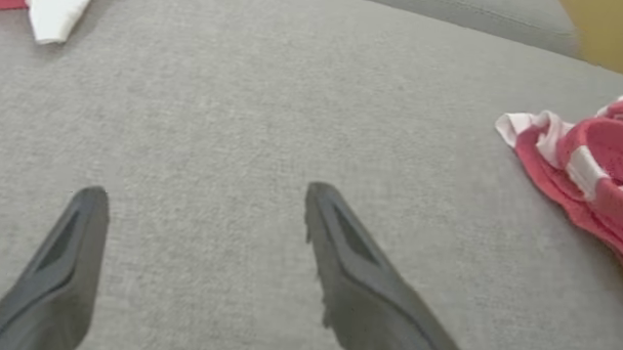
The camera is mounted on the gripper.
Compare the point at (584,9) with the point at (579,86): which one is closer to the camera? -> The point at (579,86).
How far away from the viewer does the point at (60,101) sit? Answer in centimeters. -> Approximately 19.6 cm.
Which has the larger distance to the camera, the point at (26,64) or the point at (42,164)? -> The point at (26,64).
